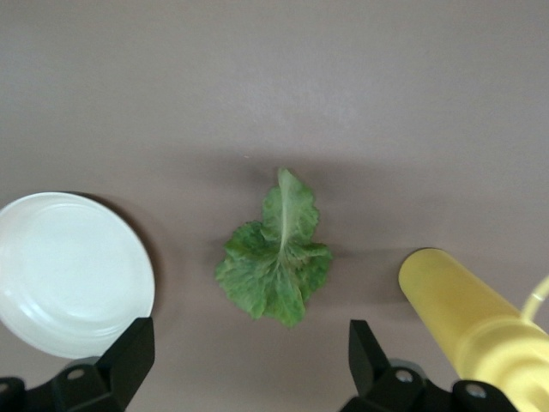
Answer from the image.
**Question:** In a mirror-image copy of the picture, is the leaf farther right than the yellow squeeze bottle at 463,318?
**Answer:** yes

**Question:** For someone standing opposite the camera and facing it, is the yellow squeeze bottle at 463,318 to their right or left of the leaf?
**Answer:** left

